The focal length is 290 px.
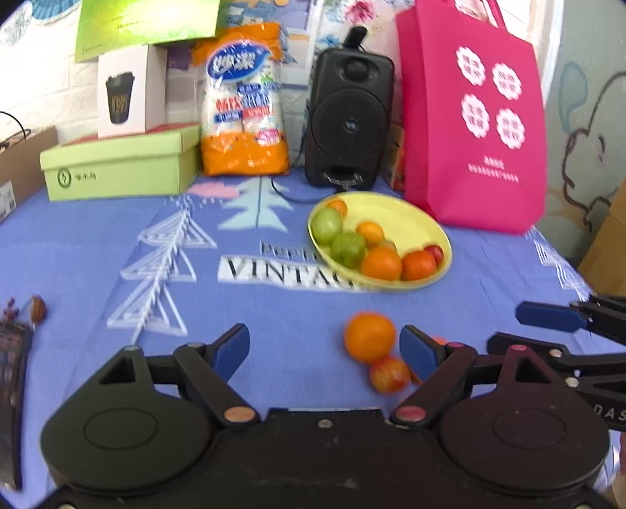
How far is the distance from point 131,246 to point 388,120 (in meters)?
0.41

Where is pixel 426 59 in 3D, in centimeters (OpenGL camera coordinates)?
(15.6, 30.0, -34.5)

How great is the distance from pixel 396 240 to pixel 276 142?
0.25 m

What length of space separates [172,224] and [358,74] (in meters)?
0.34

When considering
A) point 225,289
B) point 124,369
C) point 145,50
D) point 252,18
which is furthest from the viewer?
point 252,18

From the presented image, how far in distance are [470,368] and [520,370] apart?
0.062 ft

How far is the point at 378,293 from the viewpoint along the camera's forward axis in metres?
0.30

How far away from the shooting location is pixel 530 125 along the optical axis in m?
0.41

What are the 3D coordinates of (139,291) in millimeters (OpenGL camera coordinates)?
(-179, -32, -240)

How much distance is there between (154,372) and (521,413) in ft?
0.34

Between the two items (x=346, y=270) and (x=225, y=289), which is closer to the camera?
(x=225, y=289)

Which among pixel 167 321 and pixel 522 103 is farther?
pixel 522 103

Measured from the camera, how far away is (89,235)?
11.29 inches

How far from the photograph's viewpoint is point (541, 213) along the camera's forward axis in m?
0.45

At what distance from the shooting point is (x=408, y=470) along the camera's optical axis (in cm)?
4.1

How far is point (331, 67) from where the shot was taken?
14.27 inches

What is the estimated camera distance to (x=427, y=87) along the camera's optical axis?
35.4cm

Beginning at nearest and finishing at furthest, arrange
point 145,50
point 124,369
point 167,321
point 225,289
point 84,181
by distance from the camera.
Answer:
1. point 124,369
2. point 167,321
3. point 225,289
4. point 145,50
5. point 84,181

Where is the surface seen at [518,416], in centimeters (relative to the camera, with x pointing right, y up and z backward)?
(4.5, -3.6, -4.8)

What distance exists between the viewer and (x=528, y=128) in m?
0.41

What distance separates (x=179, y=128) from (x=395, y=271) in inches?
15.11

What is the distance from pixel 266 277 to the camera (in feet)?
0.95

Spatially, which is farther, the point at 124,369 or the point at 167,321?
the point at 167,321
